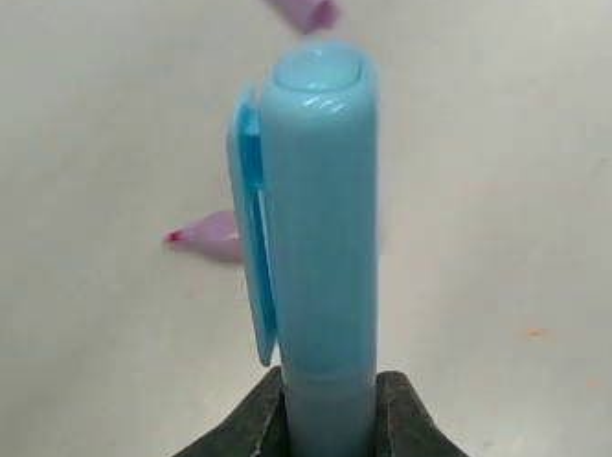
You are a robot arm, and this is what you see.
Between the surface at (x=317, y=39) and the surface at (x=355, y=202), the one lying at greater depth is the surface at (x=317, y=39).
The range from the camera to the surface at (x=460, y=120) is 41 cm.
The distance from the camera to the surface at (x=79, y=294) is 34 cm.
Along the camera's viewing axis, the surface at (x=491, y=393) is 34 cm out.
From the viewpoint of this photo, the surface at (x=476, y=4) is 45 cm away.
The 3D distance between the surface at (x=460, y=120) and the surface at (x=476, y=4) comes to 9 cm.
